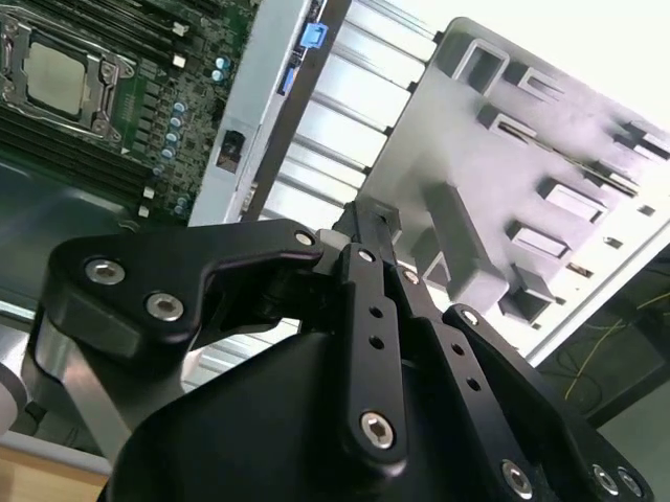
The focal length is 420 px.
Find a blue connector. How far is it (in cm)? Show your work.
Position in the image: (315, 33)
Endpoints: (309, 48), (319, 23)
Apparent size = sqrt((319 - 309)^2 + (48 - 23)^2) = 27 px
Actual size ≈ 1.2 cm
Depth = focal length * actual size / apparent size = 420 * 1.2 / 27 = 18.7 cm
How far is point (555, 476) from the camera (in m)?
0.085
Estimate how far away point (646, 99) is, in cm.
32.8
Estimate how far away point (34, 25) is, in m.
0.296
